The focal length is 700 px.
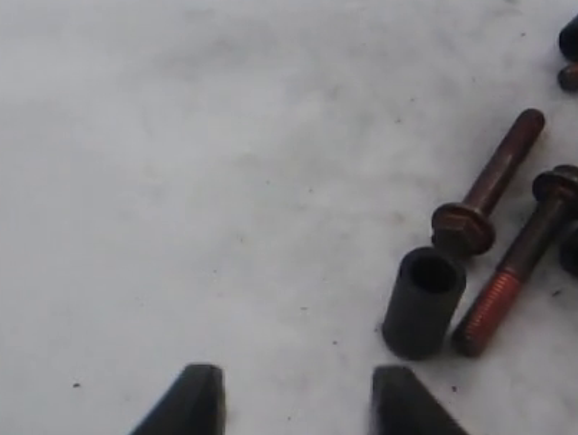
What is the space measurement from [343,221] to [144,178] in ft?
0.237

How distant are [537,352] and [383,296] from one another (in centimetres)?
4.8

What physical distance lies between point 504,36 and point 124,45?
15.8 cm

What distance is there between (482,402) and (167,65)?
17.7 cm

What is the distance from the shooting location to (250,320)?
0.215 metres

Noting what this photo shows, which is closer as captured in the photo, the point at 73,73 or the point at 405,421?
the point at 405,421

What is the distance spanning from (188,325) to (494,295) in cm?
9.2

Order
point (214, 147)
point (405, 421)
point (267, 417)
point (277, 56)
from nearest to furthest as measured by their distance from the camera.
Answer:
point (405, 421)
point (267, 417)
point (214, 147)
point (277, 56)

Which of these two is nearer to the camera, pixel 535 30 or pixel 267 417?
pixel 267 417

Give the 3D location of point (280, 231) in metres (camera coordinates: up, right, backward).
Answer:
(-0.005, -0.003, -0.235)

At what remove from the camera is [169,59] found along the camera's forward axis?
28.7 centimetres

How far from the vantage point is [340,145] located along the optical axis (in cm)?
25.8

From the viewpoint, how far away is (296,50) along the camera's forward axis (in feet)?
0.952

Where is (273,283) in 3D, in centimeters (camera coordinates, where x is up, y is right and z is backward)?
(-2.1, -0.5, -22.3)

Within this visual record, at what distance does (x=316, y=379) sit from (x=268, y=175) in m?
0.079

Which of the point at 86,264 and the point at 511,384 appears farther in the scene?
the point at 86,264

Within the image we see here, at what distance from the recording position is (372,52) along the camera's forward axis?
289 millimetres

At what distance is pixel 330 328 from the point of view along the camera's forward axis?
0.700 feet

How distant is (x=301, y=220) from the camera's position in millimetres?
238

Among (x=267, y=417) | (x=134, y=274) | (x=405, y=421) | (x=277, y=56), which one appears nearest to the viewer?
(x=405, y=421)

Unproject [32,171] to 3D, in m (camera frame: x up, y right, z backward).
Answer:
(0.016, -0.091, -0.252)

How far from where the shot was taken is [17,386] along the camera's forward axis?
20.3cm

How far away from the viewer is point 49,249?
0.760 ft
